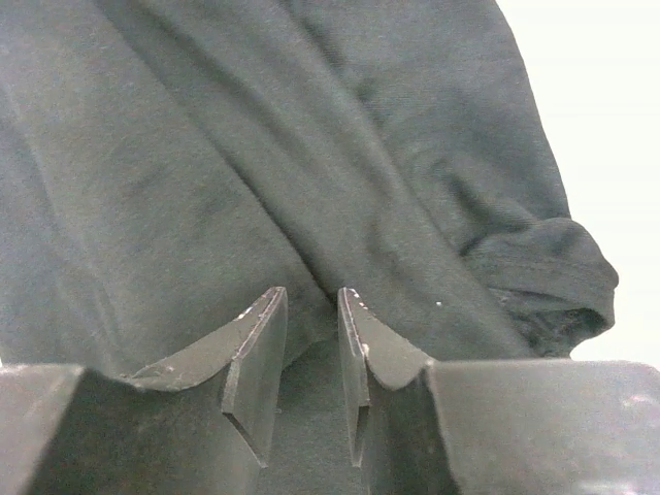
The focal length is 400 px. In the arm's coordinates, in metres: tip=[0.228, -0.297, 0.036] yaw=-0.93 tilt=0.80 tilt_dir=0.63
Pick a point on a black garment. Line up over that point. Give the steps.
Black garment: pixel (207, 154)
Spot straight below the gripper: (310, 292)
Gap right in the picture ≈ -0.039 m
Gap up in the picture ≈ 0.055 m
Picture right, in the arm's axes = (cos(yaw), sin(yaw)) = (cos(-0.93), sin(-0.93)) = (0.598, -0.802)
Picture up, in the arm's axes = (-sin(yaw), cos(yaw)) = (0.802, 0.598)
Move = gap right × picture right + gap up × picture up = -0.039 × (0.598, -0.802) + 0.055 × (0.802, 0.598) = (0.021, 0.064) m
New position = tip + move = (0.228, -0.297) + (0.021, 0.064) = (0.249, -0.233) m
Length of the move = √(0.021² + 0.064²) = 0.067 m
Lined up already (within 0.02 m)? 0.067 ≥ 0.02, so no
